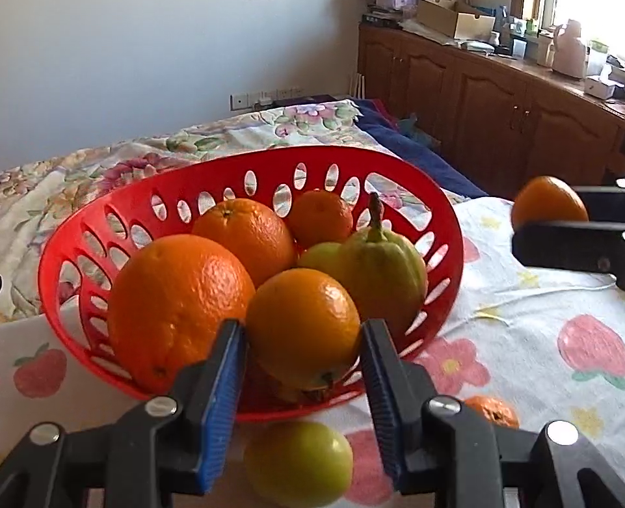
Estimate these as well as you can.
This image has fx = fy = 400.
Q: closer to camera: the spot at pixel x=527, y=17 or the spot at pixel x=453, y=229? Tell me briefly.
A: Should be the spot at pixel x=453, y=229.
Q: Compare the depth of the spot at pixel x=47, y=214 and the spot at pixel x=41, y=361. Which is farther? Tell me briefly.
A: The spot at pixel x=47, y=214, by depth.
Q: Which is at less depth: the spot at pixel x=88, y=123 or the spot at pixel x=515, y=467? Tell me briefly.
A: Looks like the spot at pixel x=515, y=467.
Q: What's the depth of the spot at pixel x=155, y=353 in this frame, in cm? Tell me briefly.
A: Looks like 15.7 centimetres.
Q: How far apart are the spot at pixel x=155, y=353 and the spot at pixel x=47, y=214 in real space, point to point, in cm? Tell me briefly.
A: It's about 93.2 centimetres.
